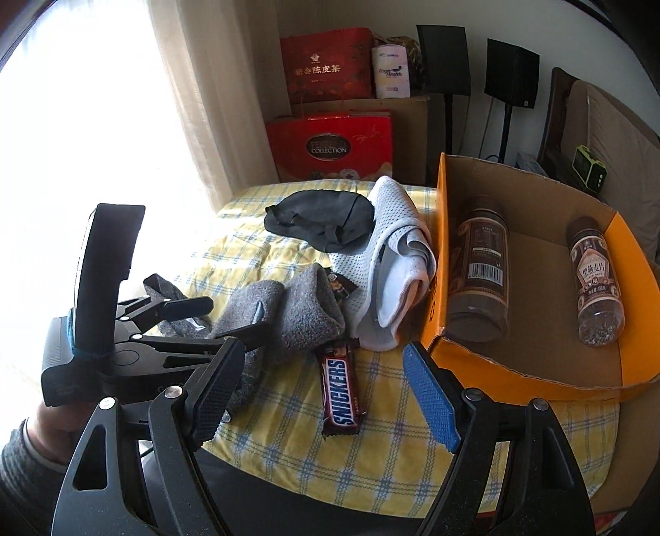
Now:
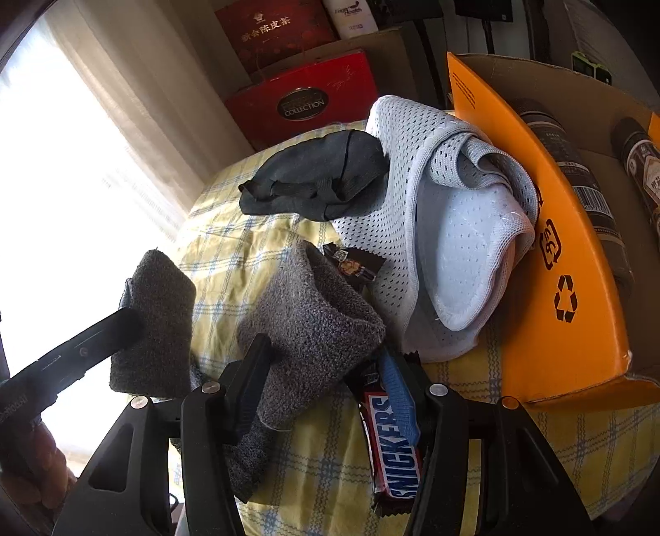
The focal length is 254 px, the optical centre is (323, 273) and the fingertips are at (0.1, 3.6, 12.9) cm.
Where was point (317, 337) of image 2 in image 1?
[307, 319]
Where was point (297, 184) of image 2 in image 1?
[311, 222]
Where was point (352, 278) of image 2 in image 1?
[335, 293]
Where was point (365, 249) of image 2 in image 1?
[345, 276]
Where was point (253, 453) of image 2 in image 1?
[245, 386]
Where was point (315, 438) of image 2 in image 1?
[289, 382]
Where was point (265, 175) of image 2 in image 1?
[289, 206]
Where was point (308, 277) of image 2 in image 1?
[313, 287]
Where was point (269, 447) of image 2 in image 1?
[257, 383]
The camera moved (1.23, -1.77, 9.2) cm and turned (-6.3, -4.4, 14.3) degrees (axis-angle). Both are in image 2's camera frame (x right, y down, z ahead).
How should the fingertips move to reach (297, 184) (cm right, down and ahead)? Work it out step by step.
Match in image 1: (311, 222)
Lens distortion: too large to triangulate
Estimated depth ≈ 21.1 cm
Right of the camera ≈ -2.3 cm
Down from the camera ≈ -7.7 cm
Offset = (right, down, depth) - fingertips = (-2.3, -7.7, 21.1) - (0.1, 3.6, 12.9) = (-2.4, -11.3, 8.2) cm
If I closed now, would that point be between the fingertips? no
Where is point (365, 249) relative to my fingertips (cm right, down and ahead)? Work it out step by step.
Match in image 1: (345, 276)
Lens distortion: small
With the camera's turn undone = (345, 276) rotated by (6.3, 4.4, -14.3) degrees = (361, 240)
Shift in y = 240 - 249 = -9 px, too small to triangulate
Estimated depth ≈ 15.5 cm
Right of the camera = (x - centre x) × depth / focal length = (365 - 323) × 15.5 / 254 = 2.6 cm
Down from the camera = (y - centre y) × depth / focal length = (249 - 273) × 15.5 / 254 = -1.5 cm
Offset = (right, down, depth) - fingertips = (2.6, -1.5, 15.5) - (0.1, 3.6, 12.9) = (2.5, -5.1, 2.6) cm
If I closed now, would that point be between the fingertips? no
